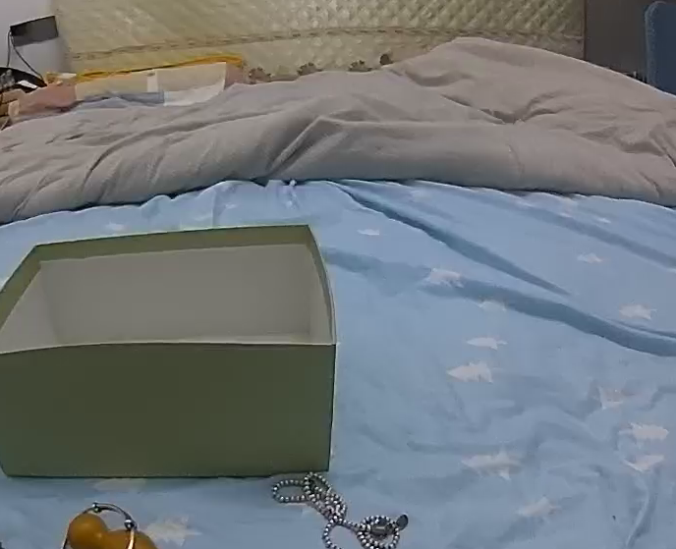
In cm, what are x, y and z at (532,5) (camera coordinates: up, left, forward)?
(92.6, -69.9, 185.3)

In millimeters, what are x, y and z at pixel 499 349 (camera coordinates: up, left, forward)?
(-61, -148, 533)

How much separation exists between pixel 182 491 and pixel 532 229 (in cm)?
57.9

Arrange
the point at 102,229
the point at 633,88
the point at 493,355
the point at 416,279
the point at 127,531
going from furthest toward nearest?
the point at 633,88 > the point at 102,229 > the point at 416,279 > the point at 493,355 > the point at 127,531

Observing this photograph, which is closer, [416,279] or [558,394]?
[558,394]

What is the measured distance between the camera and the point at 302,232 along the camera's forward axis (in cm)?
50.3

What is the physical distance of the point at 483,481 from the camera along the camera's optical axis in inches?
15.30

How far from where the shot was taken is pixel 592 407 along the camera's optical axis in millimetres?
464

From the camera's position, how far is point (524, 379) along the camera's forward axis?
49.4 centimetres

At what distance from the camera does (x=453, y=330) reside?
558 mm

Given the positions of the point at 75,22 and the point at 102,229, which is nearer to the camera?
the point at 102,229

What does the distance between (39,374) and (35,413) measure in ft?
0.11

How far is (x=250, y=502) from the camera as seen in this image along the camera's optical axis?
0.37 meters

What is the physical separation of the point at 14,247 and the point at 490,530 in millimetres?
706

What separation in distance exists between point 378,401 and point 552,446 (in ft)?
0.46

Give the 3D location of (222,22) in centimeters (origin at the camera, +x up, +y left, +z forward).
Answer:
(82.4, 32.3, 181.2)

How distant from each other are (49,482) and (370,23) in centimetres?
180.1

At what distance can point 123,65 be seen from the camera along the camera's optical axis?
71.66 inches

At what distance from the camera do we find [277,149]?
91.4cm

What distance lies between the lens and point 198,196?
33.13 inches

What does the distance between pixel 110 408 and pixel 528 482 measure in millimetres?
286

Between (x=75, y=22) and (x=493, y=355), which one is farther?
(x=75, y=22)

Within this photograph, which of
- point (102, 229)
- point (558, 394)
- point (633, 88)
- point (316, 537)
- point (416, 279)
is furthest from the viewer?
point (633, 88)
